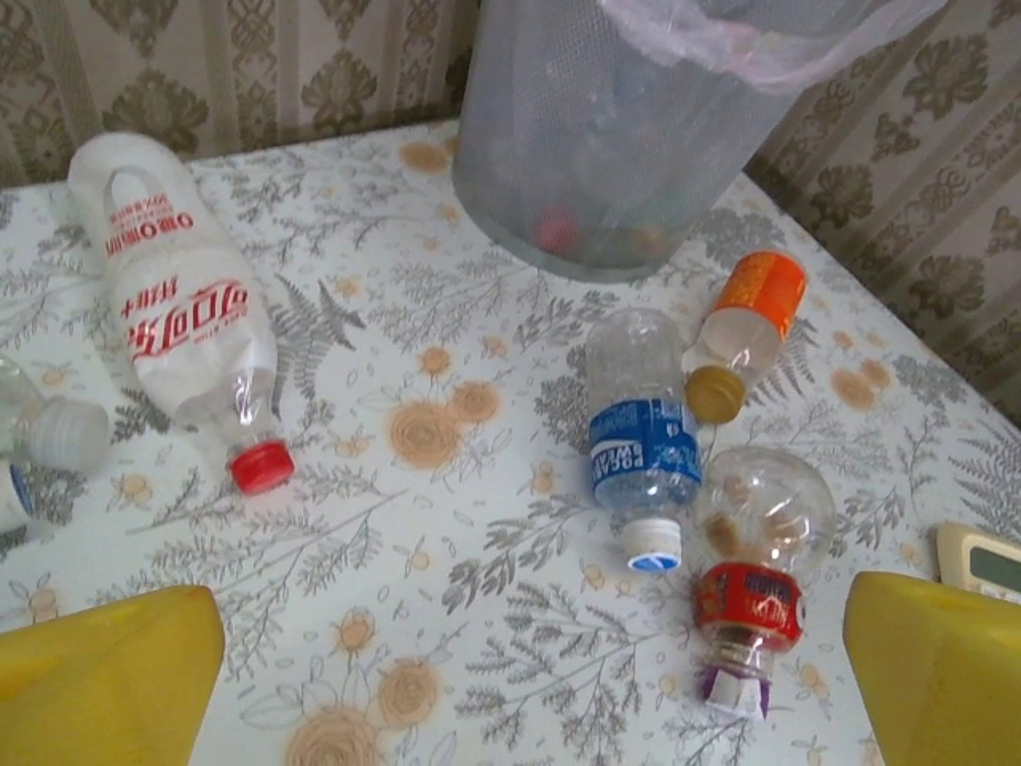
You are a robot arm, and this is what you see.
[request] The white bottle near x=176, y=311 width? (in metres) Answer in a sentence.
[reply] The true width of the white bottle near x=176, y=311 is 0.072 meters.
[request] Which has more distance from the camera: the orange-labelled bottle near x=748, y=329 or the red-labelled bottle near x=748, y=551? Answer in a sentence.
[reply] When the red-labelled bottle near x=748, y=551 and the orange-labelled bottle near x=748, y=329 are compared by camera distance, the farther is the orange-labelled bottle.
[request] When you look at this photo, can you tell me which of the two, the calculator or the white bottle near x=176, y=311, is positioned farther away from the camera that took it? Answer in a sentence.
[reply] Comparing how far the calculator and the white bottle near x=176, y=311 are from the camera, the farther is the calculator.
